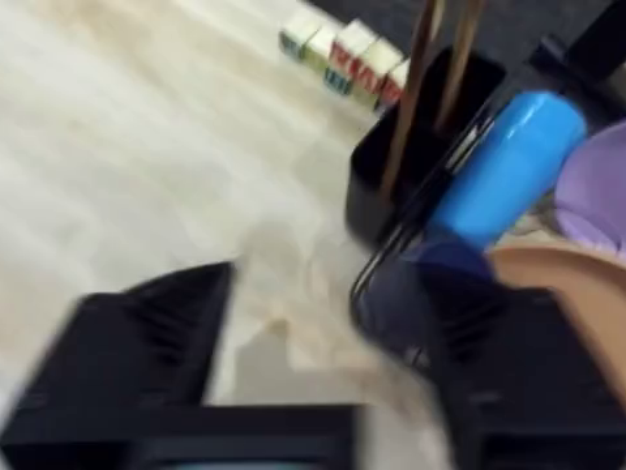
the point at (547, 43) observed depth: 154.9 cm
the point at (116, 110) depth: 46.0 cm
camera range to the point at (515, 196): 39.2 cm
depth at the point at (517, 127): 40.2 cm
